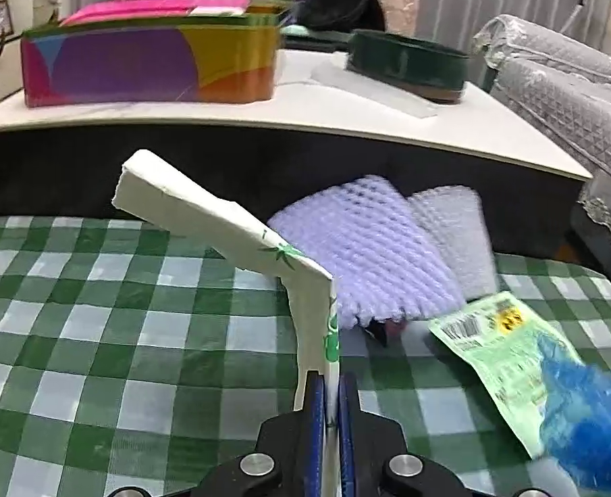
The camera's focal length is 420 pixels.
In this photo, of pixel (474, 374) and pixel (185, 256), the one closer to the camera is pixel (474, 374).
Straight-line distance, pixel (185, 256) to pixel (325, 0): 0.566 m.
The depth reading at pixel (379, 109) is 0.358 m.
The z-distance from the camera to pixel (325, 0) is 0.643 m.
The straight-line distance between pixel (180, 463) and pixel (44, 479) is 0.077 m.
